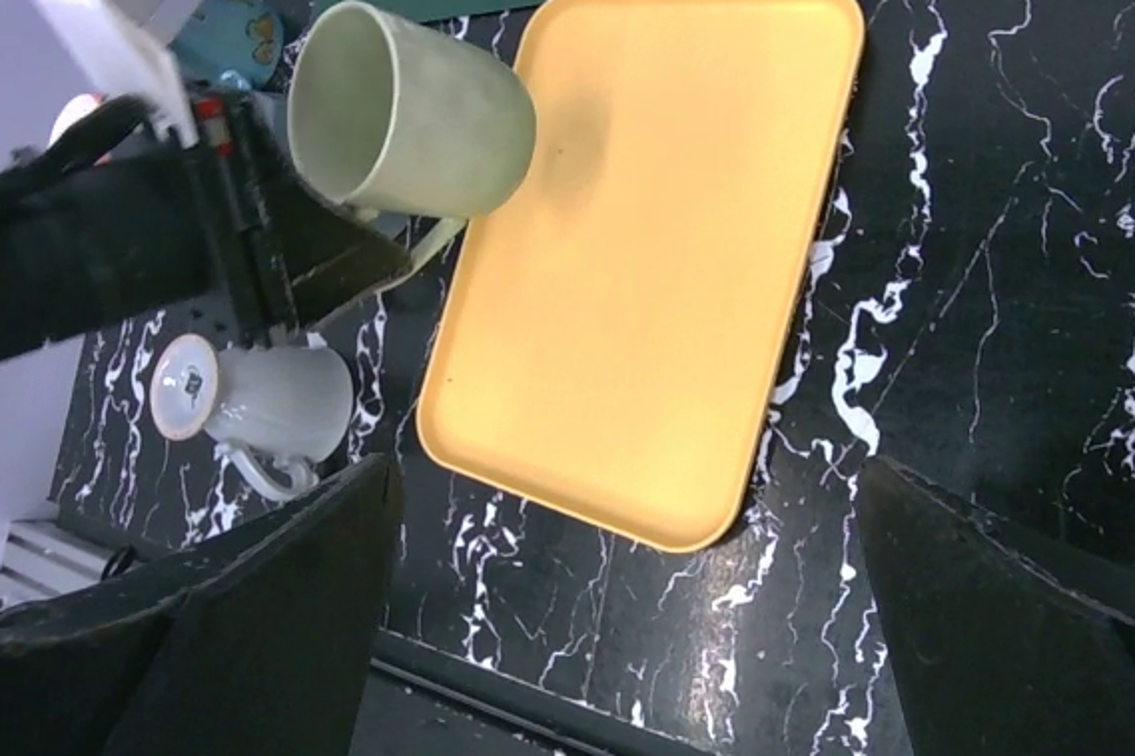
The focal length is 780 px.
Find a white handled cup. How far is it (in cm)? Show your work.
Position in the image: (409, 120)
Edges: (305, 44), (504, 201)
Span in the image = √((504 - 305)² + (201 - 44)²) = 253 px
Real span ≈ 11.5 cm
Distance = focal length × real span / span in the image = 780 × 11.5 / 253 = 35.5 cm
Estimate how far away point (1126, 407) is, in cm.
32.3
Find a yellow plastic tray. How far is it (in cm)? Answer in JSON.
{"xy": [617, 320], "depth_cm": 44.3}
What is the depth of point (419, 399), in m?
0.487
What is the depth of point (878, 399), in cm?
37.1
